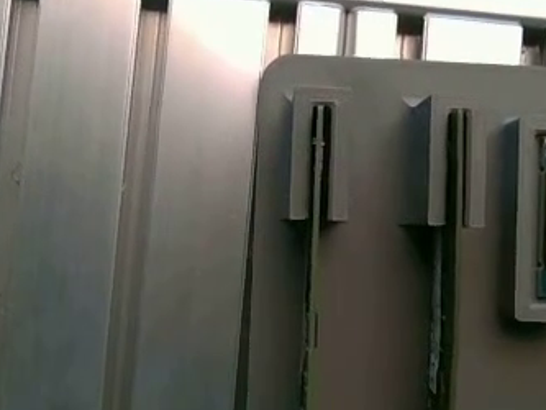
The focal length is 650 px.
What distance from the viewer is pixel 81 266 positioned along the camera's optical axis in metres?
0.197

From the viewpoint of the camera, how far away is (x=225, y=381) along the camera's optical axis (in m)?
0.196

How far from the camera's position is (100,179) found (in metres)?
0.198

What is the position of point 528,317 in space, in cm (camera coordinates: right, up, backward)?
(7.1, -3.1, -18.0)

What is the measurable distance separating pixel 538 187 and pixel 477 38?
0.052 meters

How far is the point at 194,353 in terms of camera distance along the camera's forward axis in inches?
7.71

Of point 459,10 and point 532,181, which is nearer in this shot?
point 532,181

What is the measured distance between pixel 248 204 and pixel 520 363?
0.093m

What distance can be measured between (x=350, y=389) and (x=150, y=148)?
0.309ft

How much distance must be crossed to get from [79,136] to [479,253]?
12.6 cm

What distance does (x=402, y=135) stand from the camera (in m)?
0.192

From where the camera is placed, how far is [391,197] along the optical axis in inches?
7.51

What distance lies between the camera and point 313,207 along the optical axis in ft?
0.544

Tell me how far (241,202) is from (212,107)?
0.031m

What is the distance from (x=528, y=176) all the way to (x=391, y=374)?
0.227 feet

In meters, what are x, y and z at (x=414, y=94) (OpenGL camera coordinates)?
(0.042, 0.033, -0.193)

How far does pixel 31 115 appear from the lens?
19.8cm

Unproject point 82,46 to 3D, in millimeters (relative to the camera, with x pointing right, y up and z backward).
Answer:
(-59, 49, -199)

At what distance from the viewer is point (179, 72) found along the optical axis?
199 millimetres
